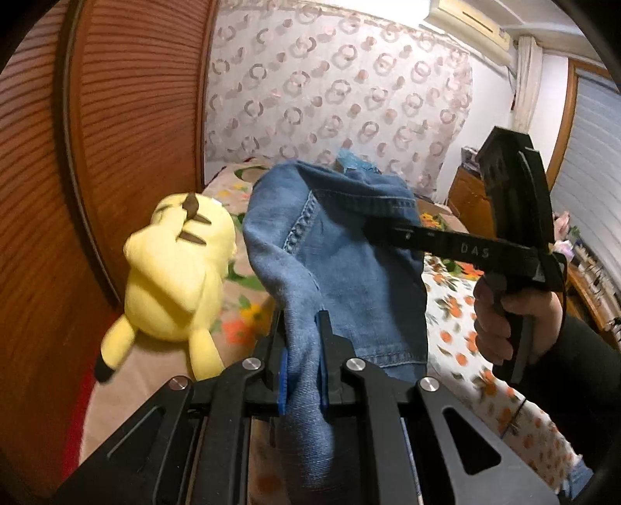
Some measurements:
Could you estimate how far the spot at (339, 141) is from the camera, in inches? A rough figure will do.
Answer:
69 in.
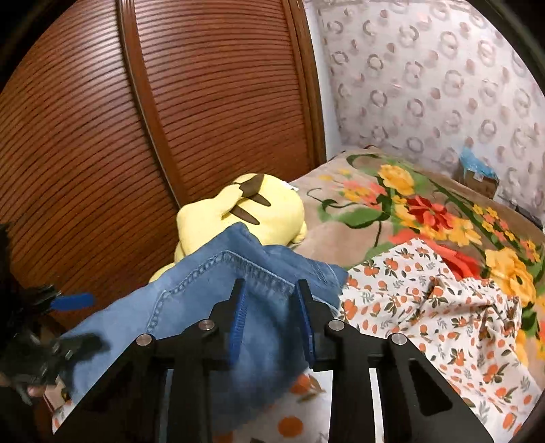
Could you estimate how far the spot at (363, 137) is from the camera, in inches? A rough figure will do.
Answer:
59 in.
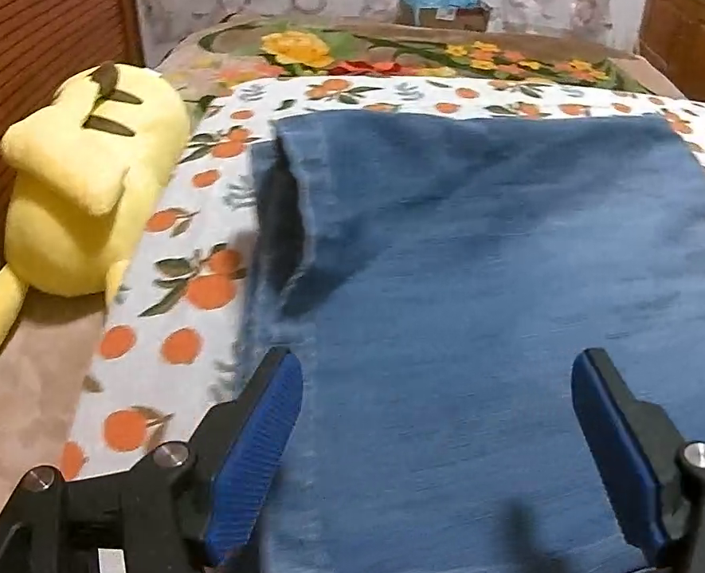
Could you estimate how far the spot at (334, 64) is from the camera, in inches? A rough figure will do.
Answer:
44 in.
